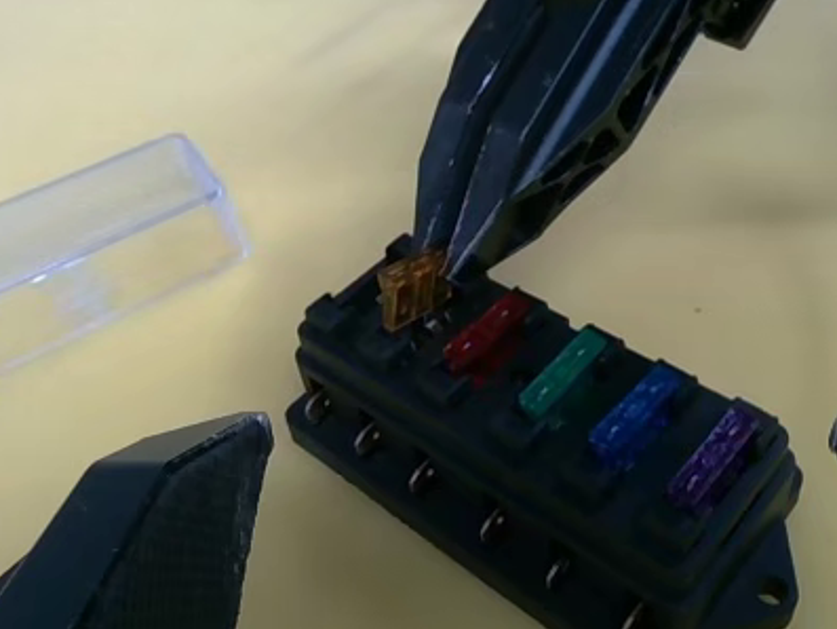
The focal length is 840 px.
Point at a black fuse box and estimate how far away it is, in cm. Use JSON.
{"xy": [585, 535], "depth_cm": 14.2}
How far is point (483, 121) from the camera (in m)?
0.15
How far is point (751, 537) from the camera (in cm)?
14.7
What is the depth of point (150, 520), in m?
0.07
